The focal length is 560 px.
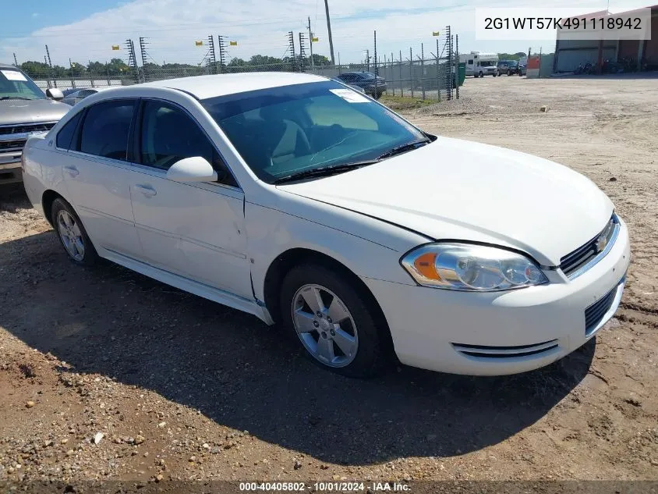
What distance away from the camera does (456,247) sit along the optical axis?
270 cm

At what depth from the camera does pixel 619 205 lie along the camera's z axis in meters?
6.17

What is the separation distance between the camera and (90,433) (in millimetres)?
3036

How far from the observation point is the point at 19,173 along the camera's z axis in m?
8.11

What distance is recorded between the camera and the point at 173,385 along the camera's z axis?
3.42 m

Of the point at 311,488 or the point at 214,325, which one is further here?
the point at 214,325

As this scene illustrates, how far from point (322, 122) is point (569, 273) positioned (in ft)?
6.61

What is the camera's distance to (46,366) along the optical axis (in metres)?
3.76

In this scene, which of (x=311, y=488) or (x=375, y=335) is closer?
(x=311, y=488)

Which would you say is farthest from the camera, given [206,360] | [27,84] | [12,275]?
[27,84]

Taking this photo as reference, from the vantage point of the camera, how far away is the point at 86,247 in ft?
16.9

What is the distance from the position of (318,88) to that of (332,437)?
8.78 feet

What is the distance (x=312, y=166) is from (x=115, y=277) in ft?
8.61

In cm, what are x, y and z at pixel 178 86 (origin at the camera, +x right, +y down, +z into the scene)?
(-111, -118, 413)

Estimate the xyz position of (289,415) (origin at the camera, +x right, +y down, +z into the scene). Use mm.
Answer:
(-214, 917, 3049)

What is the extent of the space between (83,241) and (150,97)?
1.76 meters

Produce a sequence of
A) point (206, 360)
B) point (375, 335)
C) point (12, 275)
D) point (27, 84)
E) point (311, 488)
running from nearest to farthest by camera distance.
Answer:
1. point (311, 488)
2. point (375, 335)
3. point (206, 360)
4. point (12, 275)
5. point (27, 84)

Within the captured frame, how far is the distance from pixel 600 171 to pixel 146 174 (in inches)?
258

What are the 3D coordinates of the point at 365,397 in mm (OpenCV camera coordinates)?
(202, 839, 3123)

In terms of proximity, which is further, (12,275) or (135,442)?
(12,275)

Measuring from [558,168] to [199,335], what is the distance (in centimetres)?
278

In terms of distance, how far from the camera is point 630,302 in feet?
13.1

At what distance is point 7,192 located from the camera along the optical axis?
9.25 m
